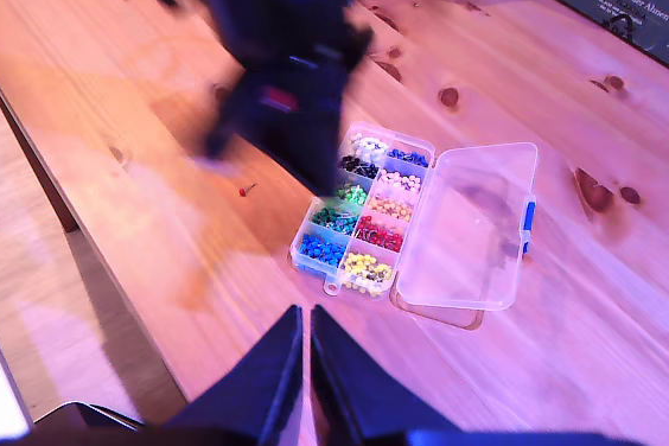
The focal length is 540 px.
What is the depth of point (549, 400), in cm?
29.4
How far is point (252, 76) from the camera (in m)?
0.21
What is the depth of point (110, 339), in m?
1.13
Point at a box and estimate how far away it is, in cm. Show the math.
Position in the image: (467, 233)
Edges: (310, 207), (529, 233)
Size in pixels = sqrt((529 - 310)**2 + (233 - 207)**2) = 221 px
Real size ~ 13.2 cm
Distance = focal length * real size / size in pixels = 540 * 13.2 / 221 = 32.3 cm
